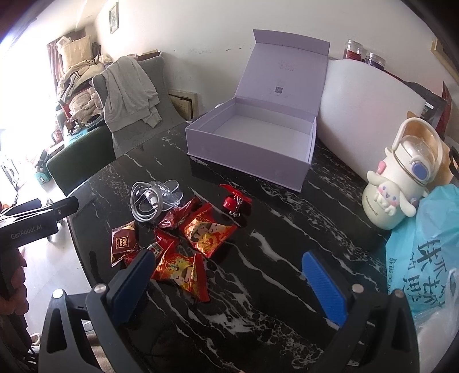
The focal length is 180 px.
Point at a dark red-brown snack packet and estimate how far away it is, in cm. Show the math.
Position in the image: (174, 218)
Endpoints: (163, 228), (196, 196)
Apparent size = √((196 - 163)² + (228 - 196)²) = 46 px
Real size ≈ 6.3 cm
Distance from the camera = focal length × real size / apparent size = 180 × 6.3 / 46 = 24.7 cm
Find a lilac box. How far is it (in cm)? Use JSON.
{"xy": [262, 134], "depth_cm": 40.2}
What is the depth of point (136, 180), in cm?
30.0
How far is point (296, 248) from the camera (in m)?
0.221
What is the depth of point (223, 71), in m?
0.719
